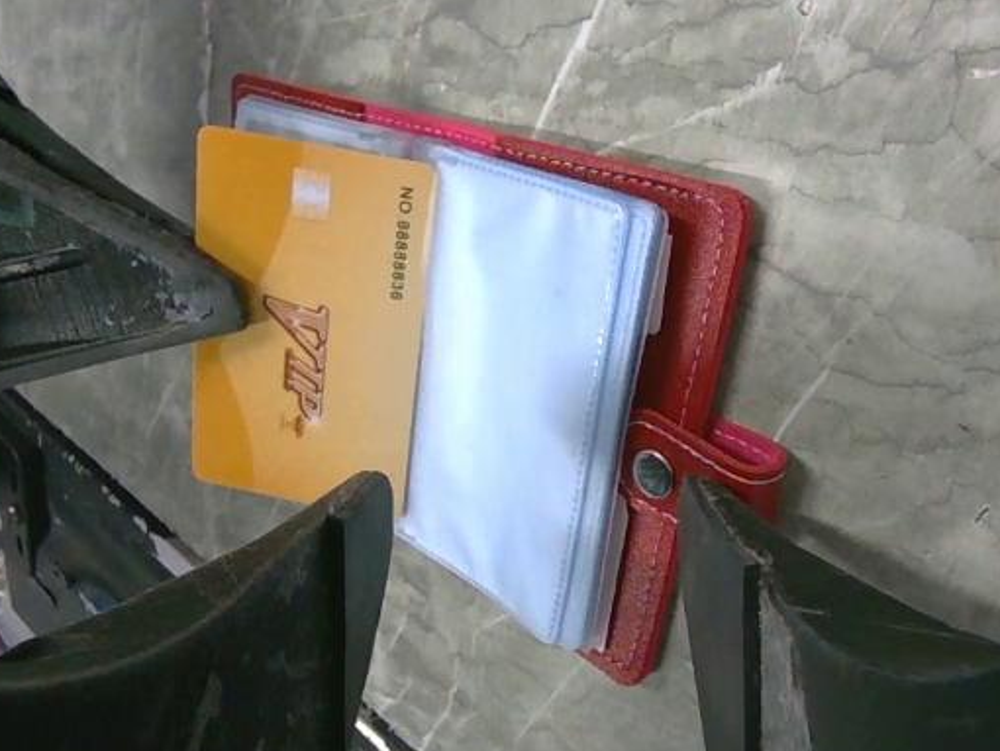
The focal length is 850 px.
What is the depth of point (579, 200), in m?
0.154
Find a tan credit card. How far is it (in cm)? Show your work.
Location: (310, 210)
Edges: (289, 499), (318, 146)
Apparent size = √((318 − 289)² + (499 − 146)²) = 354 px
Physical size ≈ 8.3 cm
Distance = focal length × physical size / apparent size = 850 × 8.3 / 354 = 19.9 cm
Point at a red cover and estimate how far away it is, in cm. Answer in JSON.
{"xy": [708, 450], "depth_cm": 15.2}
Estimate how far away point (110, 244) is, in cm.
18.5
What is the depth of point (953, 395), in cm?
13.1
